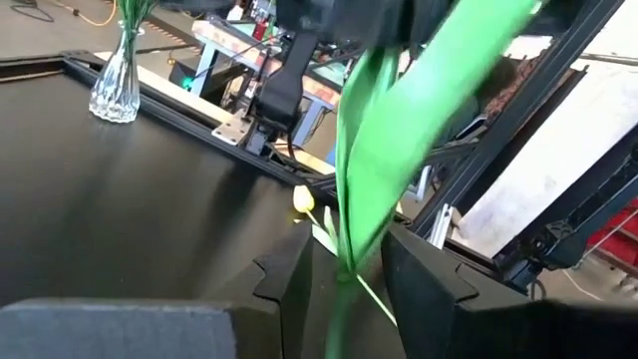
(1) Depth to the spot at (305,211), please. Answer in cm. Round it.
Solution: Around 56 cm
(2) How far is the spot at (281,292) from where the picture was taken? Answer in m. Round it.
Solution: Around 0.06 m
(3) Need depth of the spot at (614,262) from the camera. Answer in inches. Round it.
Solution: Around 141 in
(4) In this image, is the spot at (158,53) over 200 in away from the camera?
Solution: Nope
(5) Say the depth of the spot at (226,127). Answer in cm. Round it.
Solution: Around 64 cm
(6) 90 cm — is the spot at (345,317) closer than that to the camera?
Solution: Yep
